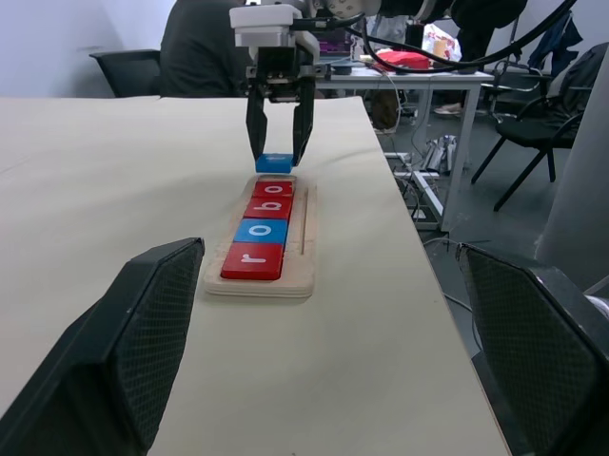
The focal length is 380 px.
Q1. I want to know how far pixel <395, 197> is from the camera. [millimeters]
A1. It's 302 millimeters away.

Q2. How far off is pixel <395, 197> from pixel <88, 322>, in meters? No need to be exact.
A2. Roughly 0.27 meters.

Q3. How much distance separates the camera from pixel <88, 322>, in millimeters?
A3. About 60 millimeters.

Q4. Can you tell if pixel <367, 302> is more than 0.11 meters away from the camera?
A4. Yes.

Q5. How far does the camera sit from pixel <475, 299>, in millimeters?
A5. About 95 millimeters.

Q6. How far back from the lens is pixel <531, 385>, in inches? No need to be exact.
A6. Roughly 3 inches.

